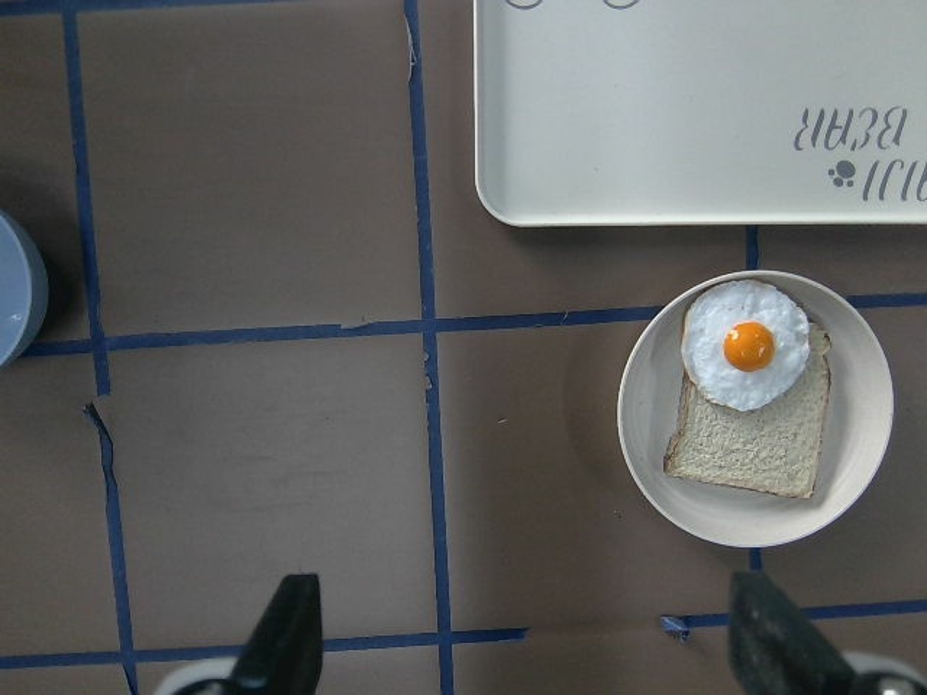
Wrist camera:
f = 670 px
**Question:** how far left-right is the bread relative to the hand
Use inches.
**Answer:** right 8.0

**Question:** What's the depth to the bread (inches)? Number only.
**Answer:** 19.2

